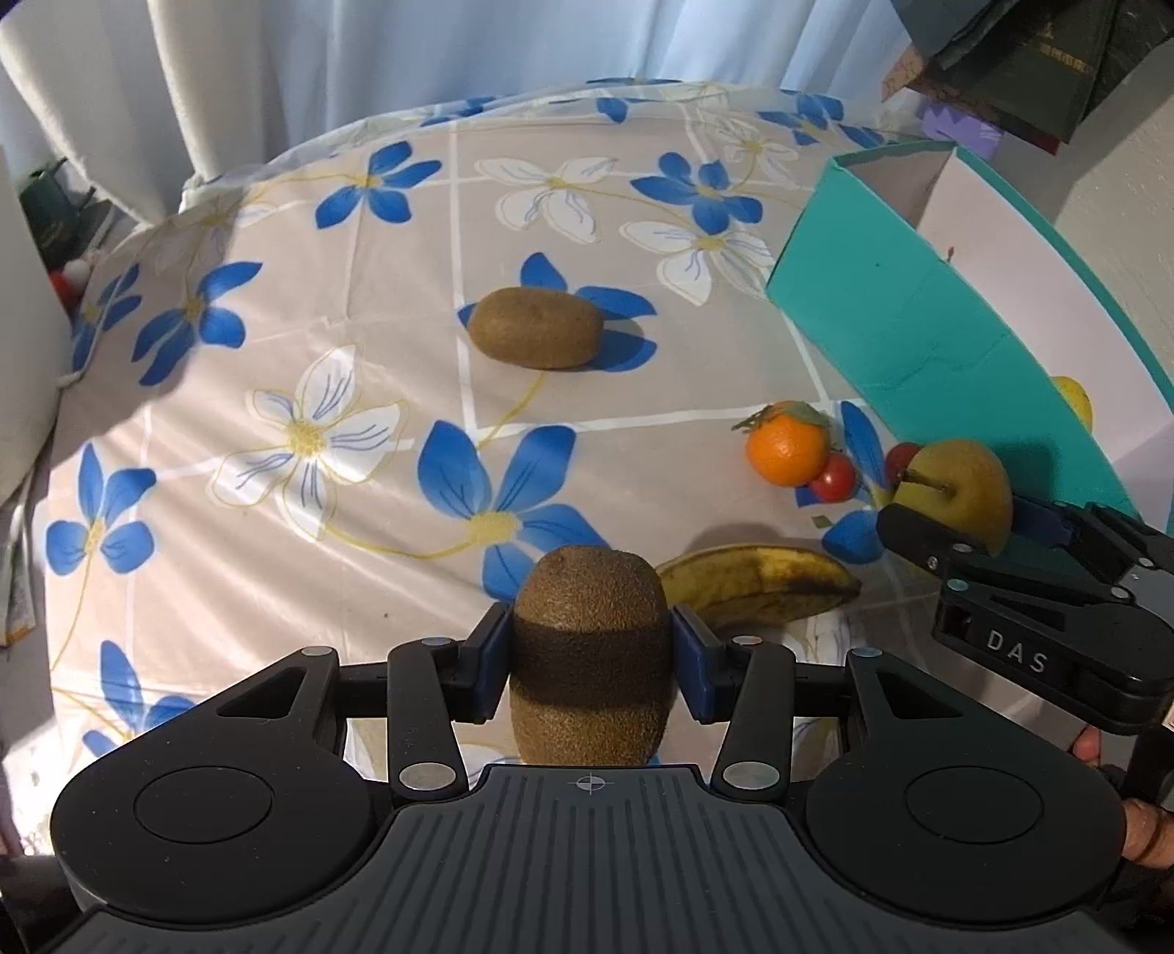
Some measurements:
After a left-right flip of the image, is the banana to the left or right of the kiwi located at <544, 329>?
left
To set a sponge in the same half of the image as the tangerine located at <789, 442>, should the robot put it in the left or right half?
right
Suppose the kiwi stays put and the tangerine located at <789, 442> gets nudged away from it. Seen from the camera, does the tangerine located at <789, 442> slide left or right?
right
